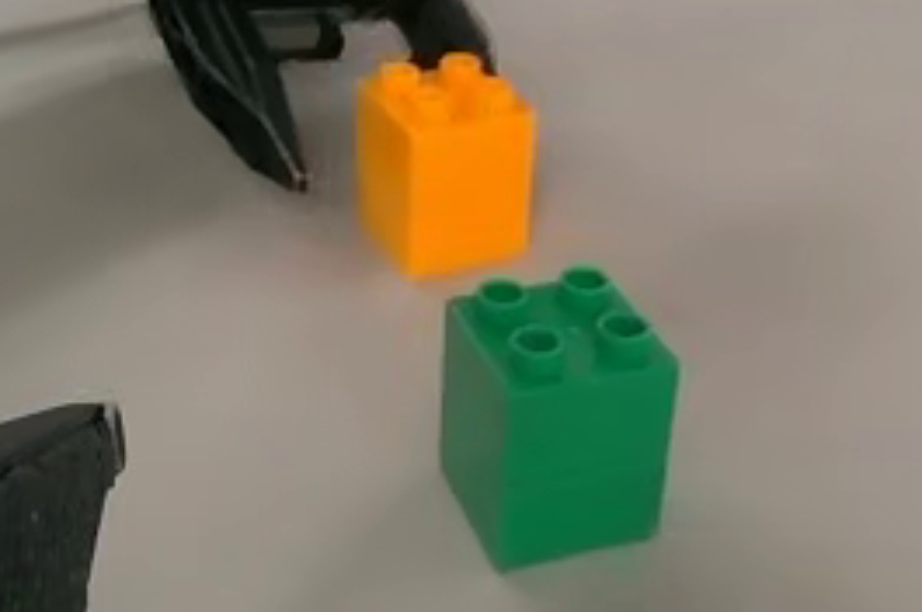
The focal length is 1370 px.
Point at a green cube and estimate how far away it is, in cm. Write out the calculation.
Pixel: (558, 370)
Endpoints: (560, 276), (560, 554)
Size in pixels = 554 − 276 = 278 px
True size ≈ 4.9 cm
Distance from the camera = focal length × true size ÷ size in pixels = 1370 × 4.9 ÷ 278 = 24.1 cm
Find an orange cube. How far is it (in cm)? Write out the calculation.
Pixel: (450, 137)
Endpoints: (447, 57), (447, 272)
Size in pixels = 272 − 57 = 215 px
True size ≈ 5.0 cm
Distance from the camera = focal length × true size ÷ size in pixels = 1370 × 5.0 ÷ 215 = 31.9 cm
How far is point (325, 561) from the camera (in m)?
0.240
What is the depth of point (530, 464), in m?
0.226
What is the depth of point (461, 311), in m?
0.238
